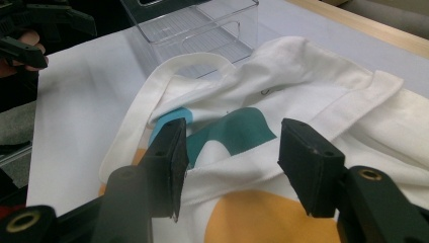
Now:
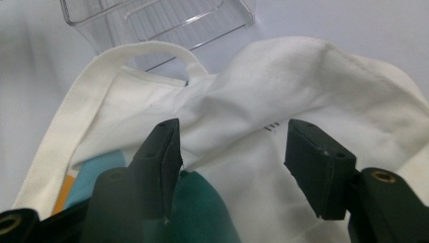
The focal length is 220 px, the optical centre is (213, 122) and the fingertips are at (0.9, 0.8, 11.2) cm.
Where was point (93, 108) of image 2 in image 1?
[159, 93]
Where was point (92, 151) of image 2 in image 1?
[163, 112]
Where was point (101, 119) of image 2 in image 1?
[164, 101]
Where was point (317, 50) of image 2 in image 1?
[300, 41]
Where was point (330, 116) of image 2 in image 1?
[315, 86]
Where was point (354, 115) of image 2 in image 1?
[329, 84]
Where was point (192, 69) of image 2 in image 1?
[225, 69]
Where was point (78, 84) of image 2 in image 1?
[151, 78]
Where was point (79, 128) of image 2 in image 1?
[152, 101]
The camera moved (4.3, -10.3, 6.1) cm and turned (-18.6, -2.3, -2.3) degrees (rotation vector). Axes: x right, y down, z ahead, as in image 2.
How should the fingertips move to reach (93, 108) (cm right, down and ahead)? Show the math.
In image 1: (159, 93)
Lens distortion: small
With the camera's turn undone = (159, 93) rotated by (18.6, 2.3, 2.3) degrees = (166, 13)
Shift in y = 13 - 108 = -95 px
Pixels from centre = 13 - 122 = -109 px
Depth = (focal length · move down - pixels from centre · move ahead) / shift = (220 · (-10.3) - (-109) · 6.1) / (-95) = (-2266 - (-664.9)) / (-95) = -1601.1 / (-95) = 16.9 cm
Right of the camera = (x - centre x) · depth / focal length = (93 - 213) · 16.9 / 220 = -9.2 cm
Down from the camera = (y - centre y) · depth / focal length = (108 - 122) · 16.9 / 220 = -1.1 cm
Offset = (right, down, depth) - fingertips = (-9.2, -1.1, 16.9) - (0.9, 0.8, 11.2) = (-10.1, -1.9, 5.7) cm
Would the fingertips close on that exact spot? no
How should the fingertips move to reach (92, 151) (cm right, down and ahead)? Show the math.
In image 1: (163, 112)
Lens distortion: small
With the camera's turn undone = (163, 112) rotated by (18.6, 2.3, 2.3) degrees = (171, 35)
Shift in y = 35 - 151 = -116 px
Pixels from centre = 35 - 122 = -87 px
Depth = (focal length · move down - pixels from centre · move ahead) / shift = (220 · (-10.3) - (-87) · 6.1) / (-116) = (-2266 - (-530.7)) / (-116) = -1735.3 / (-116) = 15.0 cm
Right of the camera = (x - centre x) · depth / focal length = (92 - 213) · 15.0 / 220 = -8.2 cm
Down from the camera = (y - centre y) · depth / focal length = (151 - 122) · 15.0 / 220 = 2.0 cm
Offset = (right, down, depth) - fingertips = (-8.2, 2.0, 15.0) - (0.9, 0.8, 11.2) = (-9.1, 1.2, 3.8) cm
Would the fingertips close on that exact spot? no
